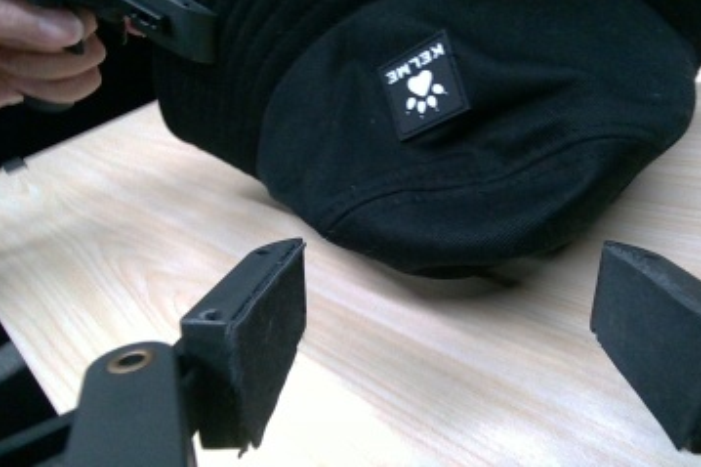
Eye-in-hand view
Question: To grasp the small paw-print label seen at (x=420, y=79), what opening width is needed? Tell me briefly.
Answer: The small paw-print label seen at (x=420, y=79): about 27 mm.

